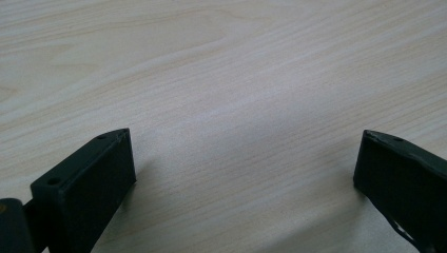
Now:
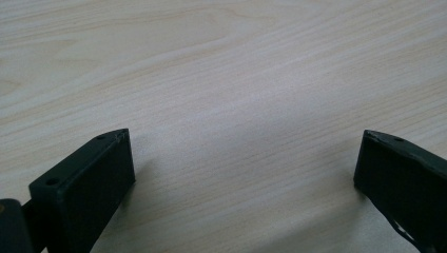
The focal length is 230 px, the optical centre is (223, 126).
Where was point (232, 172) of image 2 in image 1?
[233, 173]
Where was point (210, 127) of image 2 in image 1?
[210, 128]
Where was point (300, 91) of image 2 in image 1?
[299, 90]
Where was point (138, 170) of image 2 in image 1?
[139, 173]
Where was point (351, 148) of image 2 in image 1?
[351, 146]
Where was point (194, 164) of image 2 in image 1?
[195, 167]
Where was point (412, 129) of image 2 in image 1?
[411, 125]
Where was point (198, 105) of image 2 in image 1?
[198, 108]
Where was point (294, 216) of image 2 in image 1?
[297, 216]
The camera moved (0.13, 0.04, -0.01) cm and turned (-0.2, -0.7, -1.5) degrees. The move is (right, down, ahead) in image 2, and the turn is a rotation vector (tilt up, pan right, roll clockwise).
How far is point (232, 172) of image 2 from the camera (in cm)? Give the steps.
In image 1: (233, 173)
Lens distortion: small
With the camera's turn undone = (233, 173) rotated by (0.2, 0.7, 1.5) degrees = (235, 172)
Disparity in x = 235 - 232 = 3 px, too small to triangulate
Depth ~ 10.0 cm
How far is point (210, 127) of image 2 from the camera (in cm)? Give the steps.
In image 1: (210, 128)
Lens distortion: small
With the camera's turn undone = (210, 128) rotated by (0.2, 0.7, 1.5) degrees = (213, 127)
Disparity in x = 213 - 210 = 3 px, too small to triangulate
Depth ~ 11.0 cm
